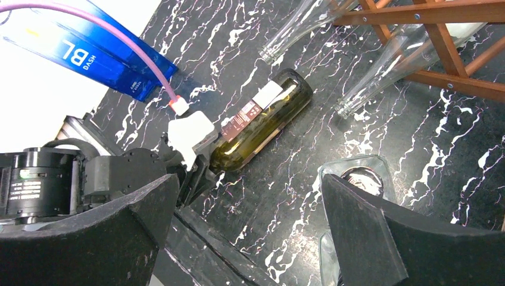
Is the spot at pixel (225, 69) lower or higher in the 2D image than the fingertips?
The spot at pixel (225, 69) is higher in the 2D image.

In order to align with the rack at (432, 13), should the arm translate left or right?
The side of the gripper that the rack at (432, 13) is on is the right.

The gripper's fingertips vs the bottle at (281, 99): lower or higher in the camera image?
In the camera image, the gripper's fingertips appear lower than the bottle at (281, 99).

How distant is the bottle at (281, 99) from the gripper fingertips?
Right now, the bottle at (281, 99) is 11.3 inches from the gripper tips.

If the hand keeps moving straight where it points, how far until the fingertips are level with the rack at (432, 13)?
To be level with the rack at (432, 13), the gripper must still advance 7.8 inches.

